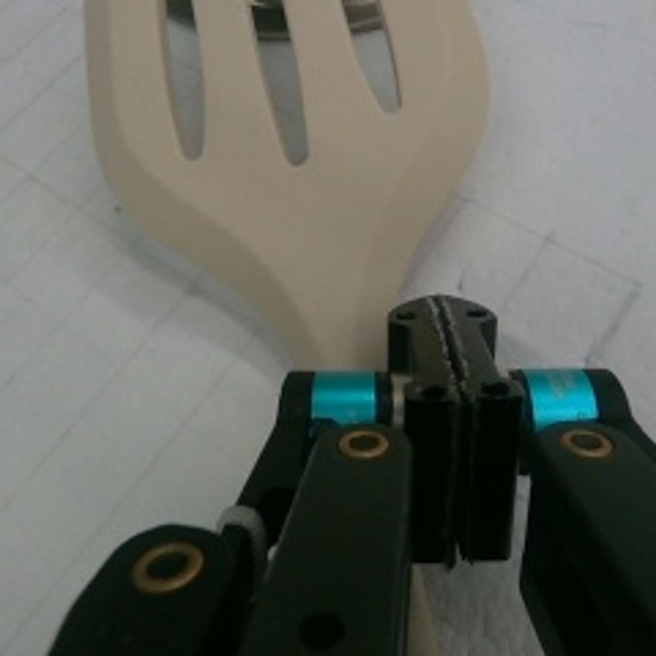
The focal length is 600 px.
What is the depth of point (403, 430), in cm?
7.8
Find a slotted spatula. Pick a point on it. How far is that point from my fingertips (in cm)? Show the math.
Where the fingertips would meet: pixel (421, 362), depth ~ 11.2 cm
Slotted spatula: pixel (304, 230), depth ~ 10.1 cm
Ahead = object depth - fingertip depth = 10.1 - 11.2 = -1.1 cm
Right of the fingertips ~ -2.1 cm
Down from the fingertips ~ -2.3 cm
Straight-line distance = sqrt(ahead**2 + right**2 + down**2) = sqrt((-1.1)**2 + (-2.1)**2 + (-2.3)**2) = 3.3 cm
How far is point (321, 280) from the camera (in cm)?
10.0
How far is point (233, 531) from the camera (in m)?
0.065
